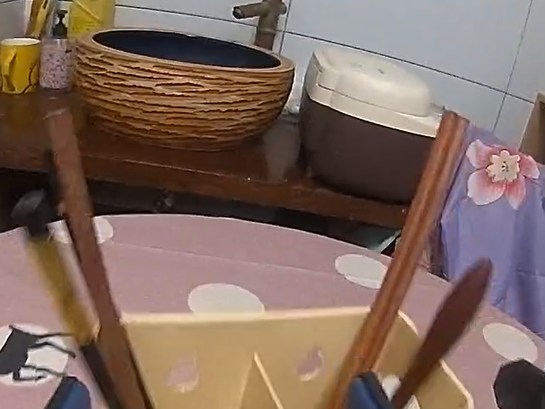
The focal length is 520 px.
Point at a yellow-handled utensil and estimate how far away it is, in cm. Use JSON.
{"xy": [57, 274], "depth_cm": 12.4}
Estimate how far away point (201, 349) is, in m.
0.217
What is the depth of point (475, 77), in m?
1.144
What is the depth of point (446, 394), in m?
0.204
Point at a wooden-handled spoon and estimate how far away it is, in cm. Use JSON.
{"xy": [444, 333], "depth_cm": 20.2}
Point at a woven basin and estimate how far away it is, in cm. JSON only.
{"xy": [184, 87], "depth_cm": 73.7}
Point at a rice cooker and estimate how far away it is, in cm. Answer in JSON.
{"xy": [367, 121], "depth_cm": 70.1}
